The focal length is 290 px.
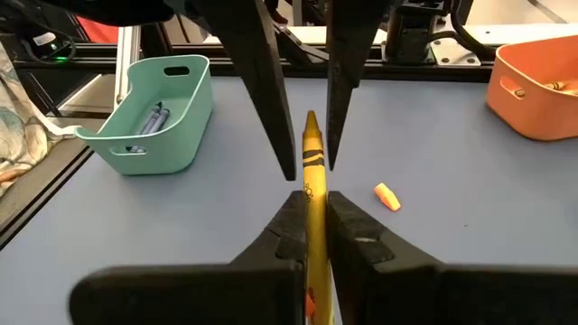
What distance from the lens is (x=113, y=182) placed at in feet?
0.989

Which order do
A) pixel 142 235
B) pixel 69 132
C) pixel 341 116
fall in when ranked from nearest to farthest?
pixel 341 116 → pixel 142 235 → pixel 69 132

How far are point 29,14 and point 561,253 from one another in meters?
0.708

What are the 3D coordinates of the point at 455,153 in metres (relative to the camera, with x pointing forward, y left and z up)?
(0.288, -0.165, 0.009)

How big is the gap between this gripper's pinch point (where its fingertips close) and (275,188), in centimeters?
16.9

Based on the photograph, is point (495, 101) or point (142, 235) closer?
point (142, 235)

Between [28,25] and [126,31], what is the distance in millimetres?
218

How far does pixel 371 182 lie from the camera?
0.887ft

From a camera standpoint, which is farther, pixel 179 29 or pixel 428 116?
pixel 179 29

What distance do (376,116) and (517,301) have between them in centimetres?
32.1

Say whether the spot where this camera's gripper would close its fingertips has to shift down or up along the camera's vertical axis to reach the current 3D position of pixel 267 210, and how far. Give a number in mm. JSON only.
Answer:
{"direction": "down", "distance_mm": 25}

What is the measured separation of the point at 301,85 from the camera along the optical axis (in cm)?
40.4

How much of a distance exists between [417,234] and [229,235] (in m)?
0.151

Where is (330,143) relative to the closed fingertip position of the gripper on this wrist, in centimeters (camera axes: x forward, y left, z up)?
(0.4, -0.6, 2.6)

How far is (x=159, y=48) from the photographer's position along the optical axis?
427 millimetres

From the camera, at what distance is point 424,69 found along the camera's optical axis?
37.2cm

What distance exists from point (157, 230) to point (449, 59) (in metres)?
0.393

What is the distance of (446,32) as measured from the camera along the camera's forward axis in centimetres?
37.4

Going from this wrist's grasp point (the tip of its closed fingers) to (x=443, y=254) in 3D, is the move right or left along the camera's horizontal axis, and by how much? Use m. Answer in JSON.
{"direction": "right", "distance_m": 0.105}

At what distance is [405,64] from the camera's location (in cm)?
38.0

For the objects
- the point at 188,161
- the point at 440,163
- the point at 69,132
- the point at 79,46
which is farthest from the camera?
the point at 79,46

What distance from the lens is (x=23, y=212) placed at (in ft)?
0.929

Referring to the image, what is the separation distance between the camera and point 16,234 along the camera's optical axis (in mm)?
265

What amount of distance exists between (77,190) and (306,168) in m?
0.293

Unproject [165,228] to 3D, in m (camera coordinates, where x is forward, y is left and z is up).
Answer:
(0.255, 0.107, -0.059)

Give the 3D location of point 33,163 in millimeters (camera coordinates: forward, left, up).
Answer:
(330, 289, -2)

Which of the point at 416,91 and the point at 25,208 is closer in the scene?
the point at 25,208
